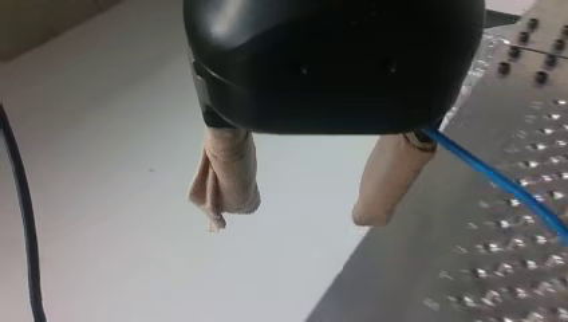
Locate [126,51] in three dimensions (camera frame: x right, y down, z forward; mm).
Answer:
(-742, -558, 1871)

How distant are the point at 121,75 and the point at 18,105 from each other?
1.368 ft

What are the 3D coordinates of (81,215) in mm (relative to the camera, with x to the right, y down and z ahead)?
(-607, 122, 1195)

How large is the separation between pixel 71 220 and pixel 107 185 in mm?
145

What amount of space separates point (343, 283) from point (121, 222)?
41.73 inches

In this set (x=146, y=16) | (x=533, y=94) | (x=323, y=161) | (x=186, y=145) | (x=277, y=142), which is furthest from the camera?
(x=146, y=16)

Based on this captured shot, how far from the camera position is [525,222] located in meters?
0.24

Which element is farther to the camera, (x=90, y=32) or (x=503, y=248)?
(x=90, y=32)

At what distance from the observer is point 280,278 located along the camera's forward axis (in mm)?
854

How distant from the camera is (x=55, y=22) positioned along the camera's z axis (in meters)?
2.07

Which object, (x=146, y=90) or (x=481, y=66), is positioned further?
(x=146, y=90)

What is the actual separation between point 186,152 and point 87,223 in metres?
0.36

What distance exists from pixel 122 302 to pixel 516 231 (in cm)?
95.0

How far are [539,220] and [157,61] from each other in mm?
1768

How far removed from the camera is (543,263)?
0.737ft

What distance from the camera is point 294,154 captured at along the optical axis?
3.627 ft

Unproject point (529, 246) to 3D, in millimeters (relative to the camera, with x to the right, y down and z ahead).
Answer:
(138, 41, 233)

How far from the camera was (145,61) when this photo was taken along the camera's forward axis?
70.43 inches

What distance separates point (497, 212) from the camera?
0.826 feet

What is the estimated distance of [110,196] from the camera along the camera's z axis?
1231 millimetres

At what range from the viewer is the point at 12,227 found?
115.7 cm

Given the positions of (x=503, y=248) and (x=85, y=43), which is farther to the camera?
(x=85, y=43)

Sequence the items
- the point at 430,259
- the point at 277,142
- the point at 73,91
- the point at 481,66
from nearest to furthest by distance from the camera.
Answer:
the point at 430,259
the point at 481,66
the point at 277,142
the point at 73,91
